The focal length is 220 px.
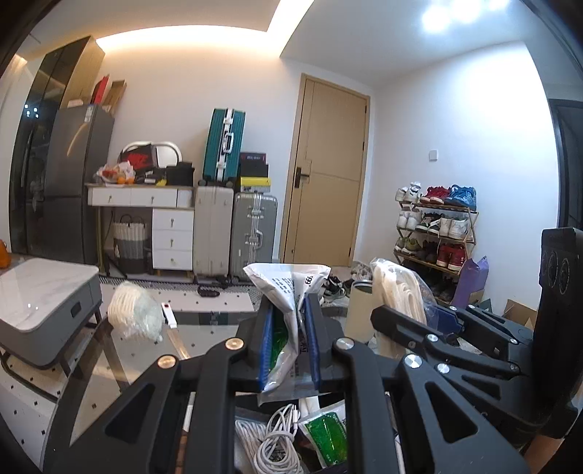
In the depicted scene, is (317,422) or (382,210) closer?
(317,422)

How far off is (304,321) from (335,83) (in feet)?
8.967

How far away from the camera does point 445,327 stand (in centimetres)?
13.1

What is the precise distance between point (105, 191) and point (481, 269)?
104.20 inches

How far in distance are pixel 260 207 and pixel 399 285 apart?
157.9 centimetres

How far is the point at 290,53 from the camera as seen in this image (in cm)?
171.3

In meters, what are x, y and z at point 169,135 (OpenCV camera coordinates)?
(-1.119, -0.997, 1.698)

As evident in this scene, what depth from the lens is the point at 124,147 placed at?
1.481m

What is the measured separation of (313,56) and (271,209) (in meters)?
1.742

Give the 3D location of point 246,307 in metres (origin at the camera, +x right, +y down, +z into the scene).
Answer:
(-0.276, 0.420, 1.384)

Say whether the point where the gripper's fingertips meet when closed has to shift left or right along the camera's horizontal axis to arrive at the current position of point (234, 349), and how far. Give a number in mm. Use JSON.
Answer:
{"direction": "left", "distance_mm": 20}

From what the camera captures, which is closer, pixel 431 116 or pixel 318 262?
pixel 431 116

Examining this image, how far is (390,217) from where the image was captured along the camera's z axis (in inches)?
83.18

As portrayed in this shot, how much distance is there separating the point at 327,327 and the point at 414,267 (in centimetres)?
182.5

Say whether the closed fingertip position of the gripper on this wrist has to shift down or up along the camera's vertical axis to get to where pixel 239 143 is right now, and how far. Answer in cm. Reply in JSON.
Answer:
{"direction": "up", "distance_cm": 80.2}

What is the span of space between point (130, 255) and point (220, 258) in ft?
2.536

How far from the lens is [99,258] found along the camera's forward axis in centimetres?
140.6

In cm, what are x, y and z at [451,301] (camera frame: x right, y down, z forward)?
(105.9, 38.5, 115.4)

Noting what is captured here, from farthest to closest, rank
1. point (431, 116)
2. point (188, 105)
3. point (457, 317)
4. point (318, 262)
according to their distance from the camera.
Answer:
1. point (318, 262)
2. point (188, 105)
3. point (431, 116)
4. point (457, 317)

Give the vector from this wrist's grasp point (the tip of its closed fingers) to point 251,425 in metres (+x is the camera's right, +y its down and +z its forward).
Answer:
(-0.041, 0.160, 0.047)

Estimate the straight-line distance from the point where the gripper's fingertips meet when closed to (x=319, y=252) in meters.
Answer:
2.372

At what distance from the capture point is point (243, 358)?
0.076 meters

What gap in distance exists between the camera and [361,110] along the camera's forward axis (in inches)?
87.39

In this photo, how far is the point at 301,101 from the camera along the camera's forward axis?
2004 millimetres

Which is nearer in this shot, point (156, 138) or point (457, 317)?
point (457, 317)

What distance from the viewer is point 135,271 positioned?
1507 millimetres

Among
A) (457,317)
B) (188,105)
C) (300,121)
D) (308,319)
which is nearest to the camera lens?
(308,319)
